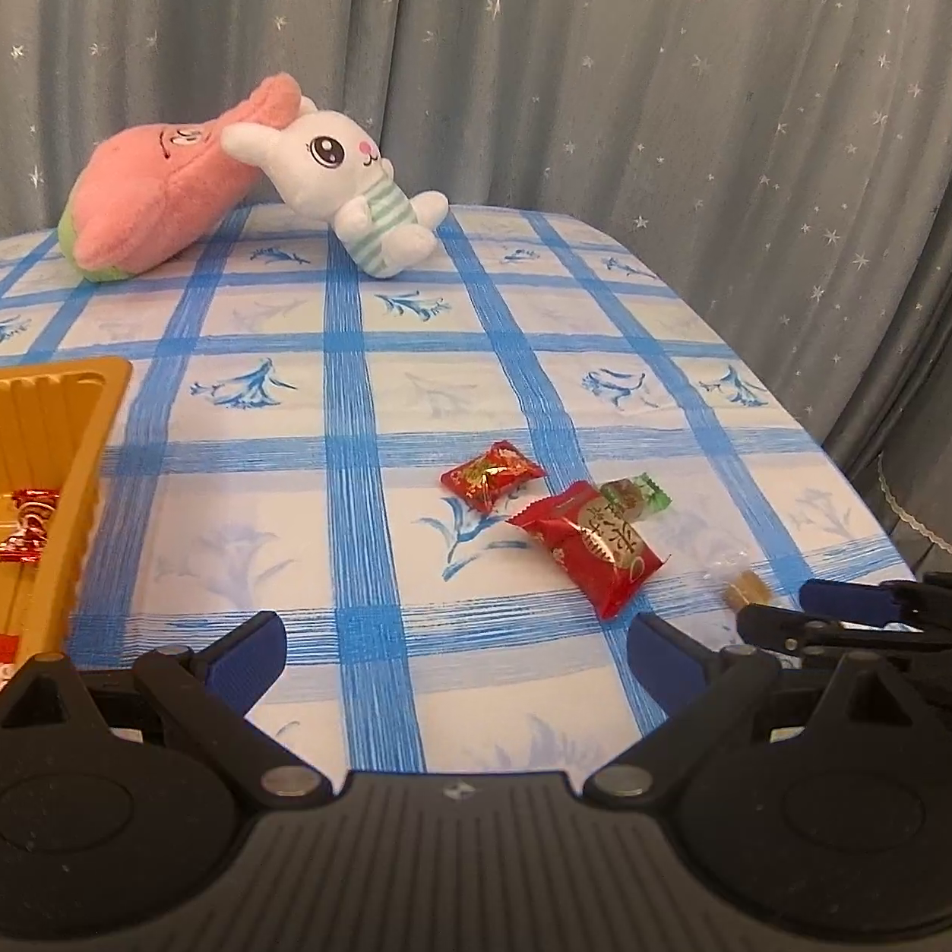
Question: Suppose the wrist-camera picture is spun 180 degrees. Of the red packet @ column 584, row 532 or the white rabbit plush @ column 322, row 162, which ends up closer to the image's top?
Options: the red packet | the white rabbit plush
Answer: the red packet

Question: Would the NumPy slice img[:, img.shape[1] // 2:] include the pink plush @ column 153, row 187?
Options: yes | no
Answer: no

Question: Suppose the pink plush @ column 153, row 187 were placed in the red packet @ column 584, row 532's spot. Would it appear larger in the camera image than it does now?
Options: no | yes
Answer: yes

Question: If a cover slid in from the right edge of the image, would the white rabbit plush @ column 322, row 162 be hidden before or after the red packet @ column 584, row 532?
Options: after | before
Answer: after

Question: If the pink plush @ column 153, row 187's image x-coordinate (increasing rightward) were mistakenly reported using the red packet @ column 584, row 532's, would the value be too small or too large?
Options: too large | too small
Answer: too large

Question: Someone sharing the camera's viewpoint is told to glance toward the white rabbit plush @ column 322, row 162. With 12 o'clock straight ahead, should they glance nearer 9 o'clock or 3 o'clock?
Options: 3 o'clock | 9 o'clock
Answer: 9 o'clock

